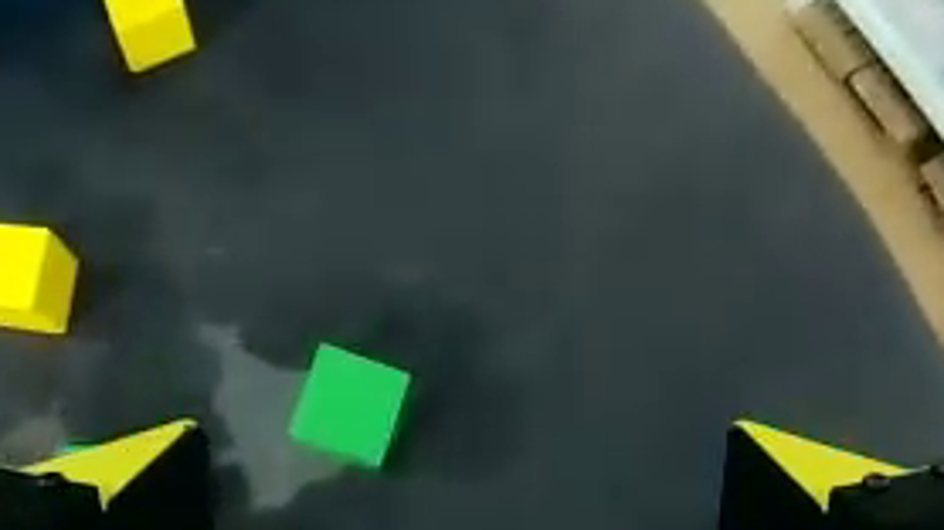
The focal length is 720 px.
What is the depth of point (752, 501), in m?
0.094
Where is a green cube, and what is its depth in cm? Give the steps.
Position in the image: (351, 399)
Edge pixels: (299, 389), (398, 426)
Apparent size = sqrt((398 - 299)^2 + (426 - 389)^2) = 106 px
Physical size ≈ 3.1 cm
Distance from the camera = focal length * physical size / apparent size = 720 * 3.1 / 106 = 21.1 cm
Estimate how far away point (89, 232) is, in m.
0.242
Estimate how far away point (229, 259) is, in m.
0.246
